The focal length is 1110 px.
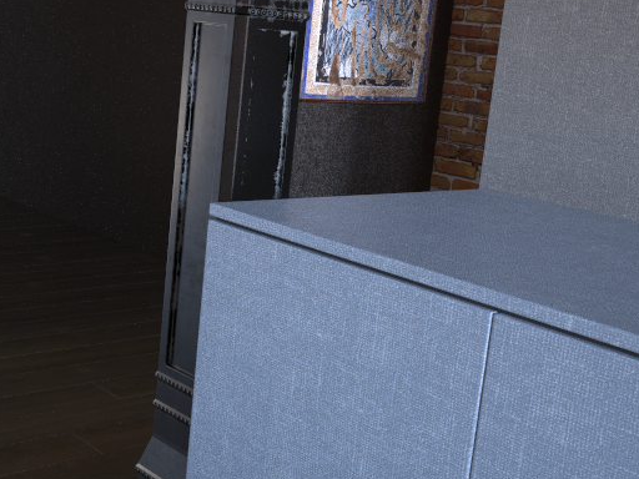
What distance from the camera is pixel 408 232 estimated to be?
4.73ft

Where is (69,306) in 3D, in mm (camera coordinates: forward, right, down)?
(3930, -901, 241)

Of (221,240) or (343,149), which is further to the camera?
(343,149)

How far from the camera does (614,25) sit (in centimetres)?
364

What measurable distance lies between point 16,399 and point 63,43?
9.00 ft

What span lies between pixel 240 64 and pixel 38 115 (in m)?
4.03

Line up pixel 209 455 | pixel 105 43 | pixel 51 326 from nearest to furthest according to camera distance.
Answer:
pixel 209 455 < pixel 51 326 < pixel 105 43

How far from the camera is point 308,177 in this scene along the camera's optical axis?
181 inches

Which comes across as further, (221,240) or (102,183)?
(102,183)

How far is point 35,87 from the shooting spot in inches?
217

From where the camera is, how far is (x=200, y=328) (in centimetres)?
154

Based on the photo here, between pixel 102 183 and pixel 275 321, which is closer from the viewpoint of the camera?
pixel 275 321

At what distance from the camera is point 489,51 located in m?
4.87

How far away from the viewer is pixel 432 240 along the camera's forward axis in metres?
1.41

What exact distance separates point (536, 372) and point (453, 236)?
34cm

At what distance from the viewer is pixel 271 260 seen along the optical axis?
142 cm

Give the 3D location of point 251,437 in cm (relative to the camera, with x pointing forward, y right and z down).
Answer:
(147, -9, 26)

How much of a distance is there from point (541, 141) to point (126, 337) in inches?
61.5

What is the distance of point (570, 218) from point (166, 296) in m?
0.68

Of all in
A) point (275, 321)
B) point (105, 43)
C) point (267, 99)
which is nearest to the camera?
point (275, 321)

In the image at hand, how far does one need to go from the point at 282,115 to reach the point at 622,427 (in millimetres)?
902

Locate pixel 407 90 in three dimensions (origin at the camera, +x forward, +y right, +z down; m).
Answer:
(4.83, 0.38, -0.64)

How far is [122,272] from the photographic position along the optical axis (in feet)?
14.8
